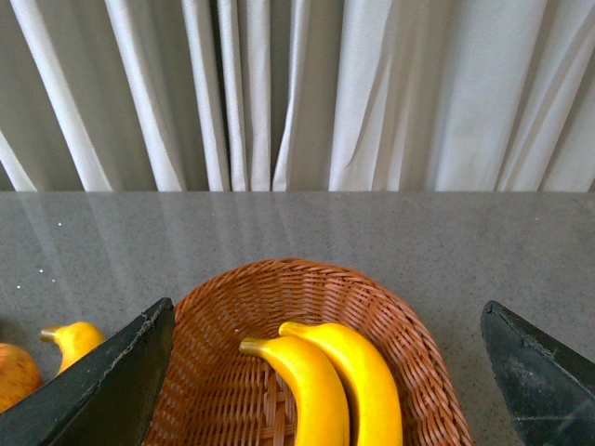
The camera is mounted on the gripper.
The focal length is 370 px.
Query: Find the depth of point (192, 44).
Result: Roughly 536 mm.
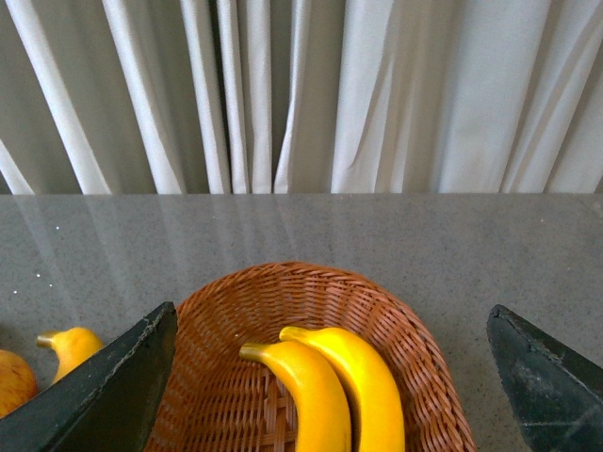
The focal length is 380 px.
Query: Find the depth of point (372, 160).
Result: Roughly 610 mm.
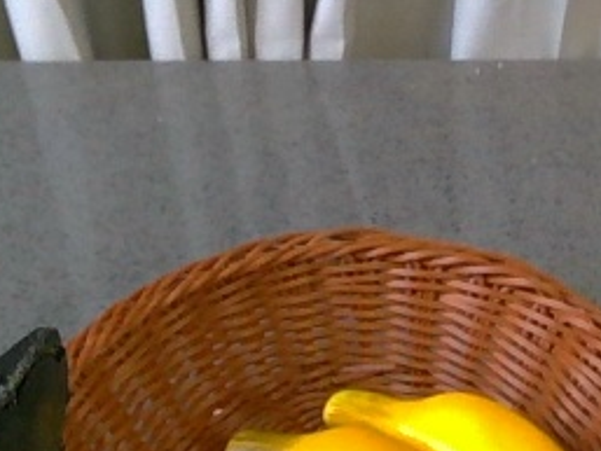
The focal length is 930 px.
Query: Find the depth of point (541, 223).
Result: Roughly 496 mm.
